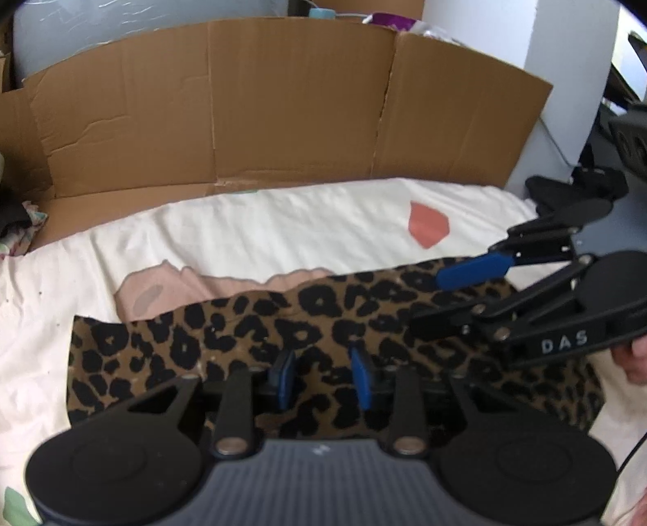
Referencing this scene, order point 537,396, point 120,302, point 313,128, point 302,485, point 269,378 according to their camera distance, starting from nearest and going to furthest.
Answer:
point 302,485
point 269,378
point 537,396
point 120,302
point 313,128

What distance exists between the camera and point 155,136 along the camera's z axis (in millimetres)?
309

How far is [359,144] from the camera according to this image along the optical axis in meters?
0.345

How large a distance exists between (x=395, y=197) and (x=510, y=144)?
19.8 centimetres

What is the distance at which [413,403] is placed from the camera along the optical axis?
7.5 cm

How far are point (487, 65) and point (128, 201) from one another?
19.54 inches

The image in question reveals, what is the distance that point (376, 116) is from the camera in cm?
32.4

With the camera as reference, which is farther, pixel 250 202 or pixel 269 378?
pixel 250 202

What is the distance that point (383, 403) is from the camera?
9.3 centimetres

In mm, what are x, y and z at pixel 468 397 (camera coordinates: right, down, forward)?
(42, 38, 74)

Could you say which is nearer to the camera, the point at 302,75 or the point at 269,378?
the point at 269,378

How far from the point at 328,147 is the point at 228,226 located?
0.156m

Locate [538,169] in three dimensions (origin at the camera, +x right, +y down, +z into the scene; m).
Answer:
(0.363, -0.164, 0.396)

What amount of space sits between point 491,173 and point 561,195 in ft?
0.477

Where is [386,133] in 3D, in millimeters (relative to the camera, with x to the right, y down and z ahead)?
(75, -157, 336)

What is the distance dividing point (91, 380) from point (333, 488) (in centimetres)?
18.6

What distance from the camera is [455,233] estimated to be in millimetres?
318

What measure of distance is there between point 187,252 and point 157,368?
116 millimetres

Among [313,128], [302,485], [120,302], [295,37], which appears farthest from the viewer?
[313,128]

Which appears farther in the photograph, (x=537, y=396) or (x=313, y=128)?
(x=313, y=128)

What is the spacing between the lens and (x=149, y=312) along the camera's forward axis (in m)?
0.200

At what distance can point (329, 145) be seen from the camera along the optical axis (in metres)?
0.344

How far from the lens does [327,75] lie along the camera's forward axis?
0.288 m
